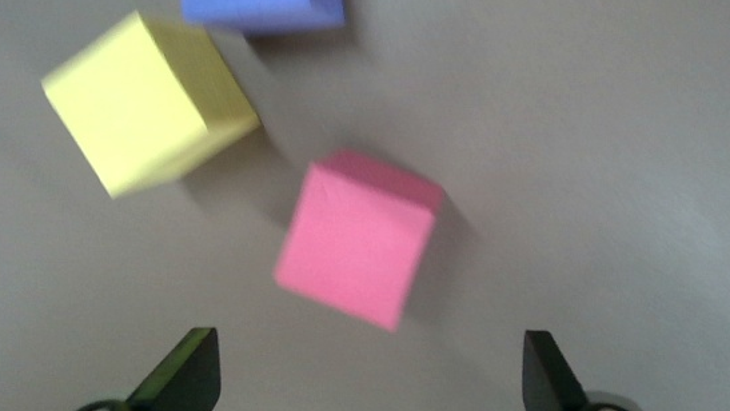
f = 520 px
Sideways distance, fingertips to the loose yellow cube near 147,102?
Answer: 4.2 inches left
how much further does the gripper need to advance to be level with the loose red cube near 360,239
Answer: Around 2.8 inches
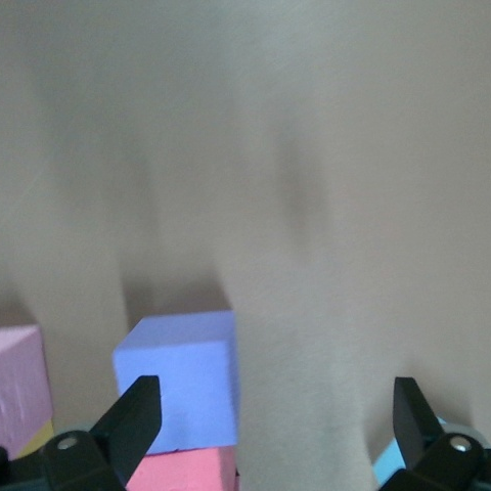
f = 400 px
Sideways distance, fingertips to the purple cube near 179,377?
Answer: 2.0 inches left
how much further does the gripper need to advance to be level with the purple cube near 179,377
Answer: Around 1.2 inches
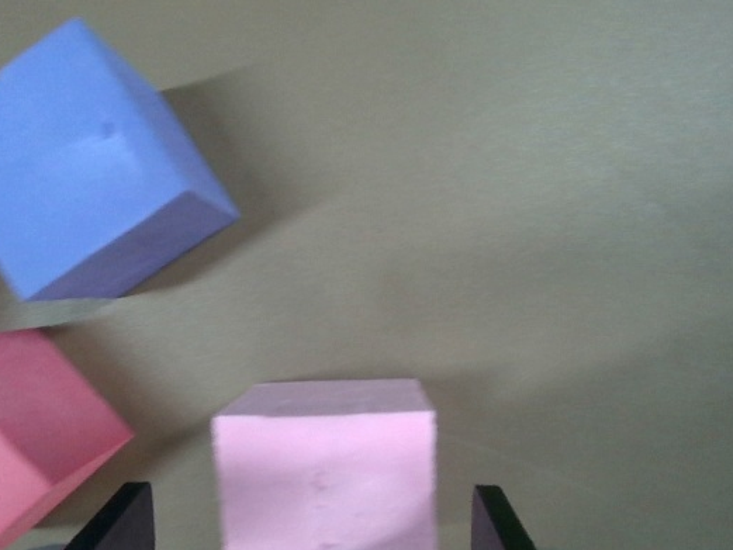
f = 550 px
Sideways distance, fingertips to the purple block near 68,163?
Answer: 2.7 inches left
